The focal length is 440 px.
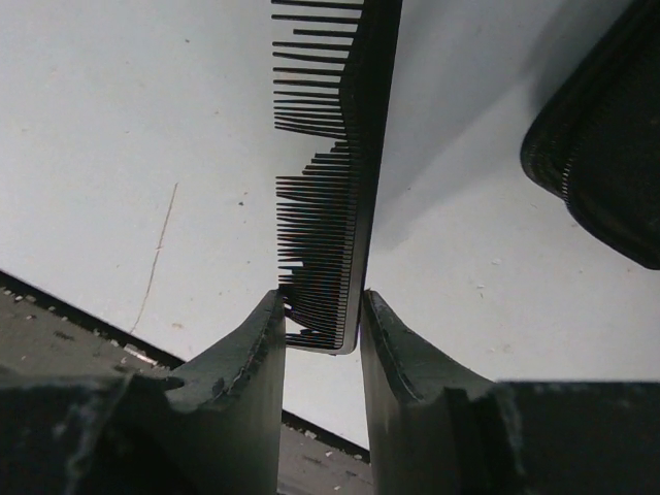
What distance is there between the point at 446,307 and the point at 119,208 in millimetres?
137

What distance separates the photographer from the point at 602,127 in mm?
131

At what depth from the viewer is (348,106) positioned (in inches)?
4.26

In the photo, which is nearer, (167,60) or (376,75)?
(376,75)

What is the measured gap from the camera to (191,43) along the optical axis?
12.7 cm

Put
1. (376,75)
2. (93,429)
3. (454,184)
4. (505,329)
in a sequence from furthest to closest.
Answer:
(505,329) > (454,184) > (376,75) > (93,429)

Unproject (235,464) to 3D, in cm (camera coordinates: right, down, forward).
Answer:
(-1.3, 3.0, 6.1)

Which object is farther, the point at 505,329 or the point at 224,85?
the point at 505,329

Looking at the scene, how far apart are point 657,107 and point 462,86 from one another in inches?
2.39

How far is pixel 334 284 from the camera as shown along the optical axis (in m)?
0.140

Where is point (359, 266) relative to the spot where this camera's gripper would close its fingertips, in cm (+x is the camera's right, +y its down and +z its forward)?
(1.1, -1.2, -1.4)

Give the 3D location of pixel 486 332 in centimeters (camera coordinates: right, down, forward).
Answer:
(7.2, 3.9, 20.6)

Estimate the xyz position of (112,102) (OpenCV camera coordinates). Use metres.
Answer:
(-0.066, -0.044, 0.134)

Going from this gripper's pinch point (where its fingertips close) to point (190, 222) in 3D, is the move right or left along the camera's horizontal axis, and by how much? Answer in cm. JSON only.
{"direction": "left", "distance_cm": 4.9}

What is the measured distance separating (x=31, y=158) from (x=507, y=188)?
164 millimetres

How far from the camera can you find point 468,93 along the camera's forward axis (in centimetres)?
14.2

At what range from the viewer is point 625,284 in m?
0.195

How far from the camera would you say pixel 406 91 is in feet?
0.460

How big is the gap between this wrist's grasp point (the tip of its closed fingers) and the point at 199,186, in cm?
5.8

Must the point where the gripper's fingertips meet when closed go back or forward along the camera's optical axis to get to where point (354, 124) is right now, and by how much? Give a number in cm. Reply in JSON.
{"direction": "back", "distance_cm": 3.9}

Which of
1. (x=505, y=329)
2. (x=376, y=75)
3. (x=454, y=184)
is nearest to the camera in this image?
(x=376, y=75)

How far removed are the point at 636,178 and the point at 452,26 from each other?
84 millimetres

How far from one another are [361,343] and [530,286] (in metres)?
0.099

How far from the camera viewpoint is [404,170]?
156 millimetres

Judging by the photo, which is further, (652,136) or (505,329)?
(505,329)

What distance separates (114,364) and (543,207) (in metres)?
0.191

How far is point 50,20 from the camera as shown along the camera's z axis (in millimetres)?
121
